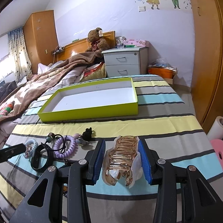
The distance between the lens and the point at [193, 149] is 5 inches.
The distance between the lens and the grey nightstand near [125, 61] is 38 inches.
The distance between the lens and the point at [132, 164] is 4 inches.
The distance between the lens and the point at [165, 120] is 8 inches.
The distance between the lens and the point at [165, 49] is 41 inches.
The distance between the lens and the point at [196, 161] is 4 inches.
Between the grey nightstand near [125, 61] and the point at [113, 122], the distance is 36 inches.
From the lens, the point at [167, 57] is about 43 inches away.
